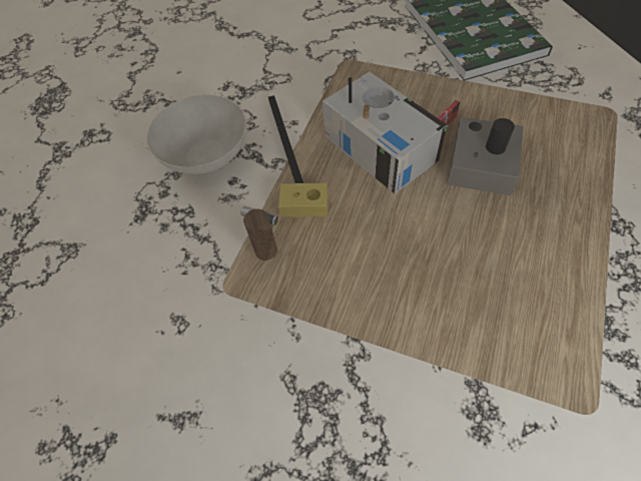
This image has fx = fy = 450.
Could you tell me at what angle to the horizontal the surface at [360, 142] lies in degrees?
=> 90 deg
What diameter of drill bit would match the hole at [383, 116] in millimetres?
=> 15 mm
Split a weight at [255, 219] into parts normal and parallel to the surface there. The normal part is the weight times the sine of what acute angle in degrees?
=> 90 deg
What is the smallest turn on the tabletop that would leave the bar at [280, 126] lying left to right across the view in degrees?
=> 74 deg
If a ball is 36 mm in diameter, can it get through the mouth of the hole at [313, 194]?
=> nope
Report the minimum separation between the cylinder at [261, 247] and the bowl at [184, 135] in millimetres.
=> 113 mm
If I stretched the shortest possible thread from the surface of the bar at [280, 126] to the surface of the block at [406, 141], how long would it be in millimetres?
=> 54 mm
